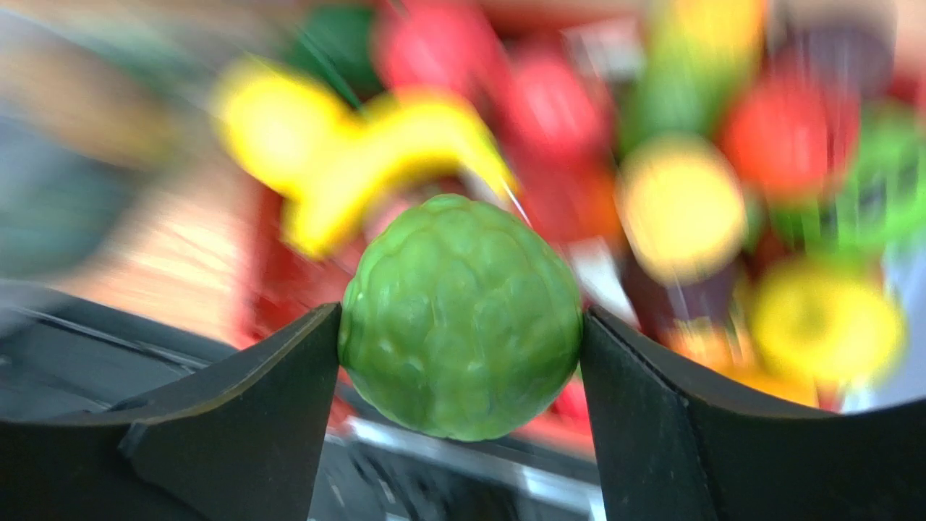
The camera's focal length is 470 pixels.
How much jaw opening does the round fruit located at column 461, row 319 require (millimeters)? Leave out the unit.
67
